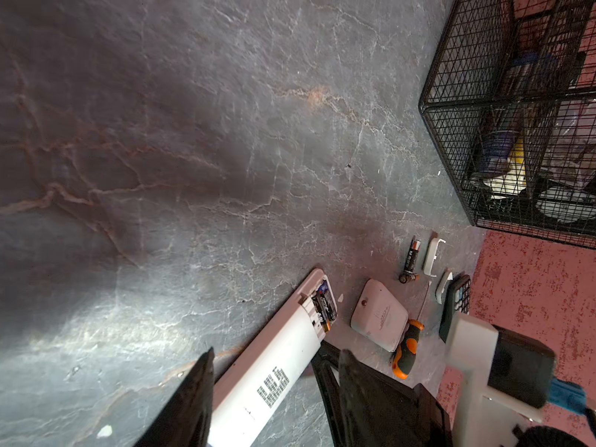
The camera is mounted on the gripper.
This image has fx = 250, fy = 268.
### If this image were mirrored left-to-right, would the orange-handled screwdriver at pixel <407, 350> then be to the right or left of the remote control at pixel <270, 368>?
left

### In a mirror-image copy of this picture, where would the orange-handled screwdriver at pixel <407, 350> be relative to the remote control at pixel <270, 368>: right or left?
left

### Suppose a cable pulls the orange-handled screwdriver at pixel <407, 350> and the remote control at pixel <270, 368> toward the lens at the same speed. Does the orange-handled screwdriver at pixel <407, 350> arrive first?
no

